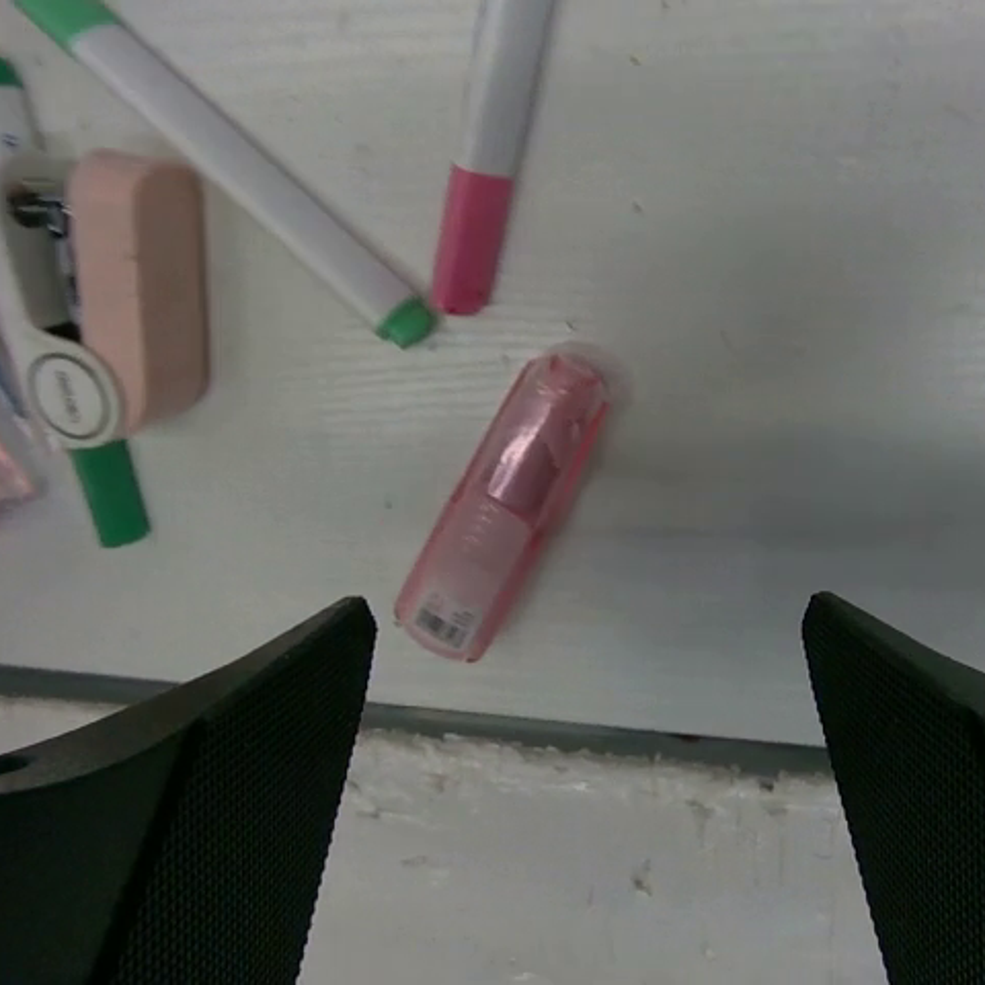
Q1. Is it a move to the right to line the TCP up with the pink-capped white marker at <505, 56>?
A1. no

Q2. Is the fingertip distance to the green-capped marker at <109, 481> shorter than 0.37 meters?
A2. yes

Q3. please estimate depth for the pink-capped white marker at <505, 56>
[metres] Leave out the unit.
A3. 0.152

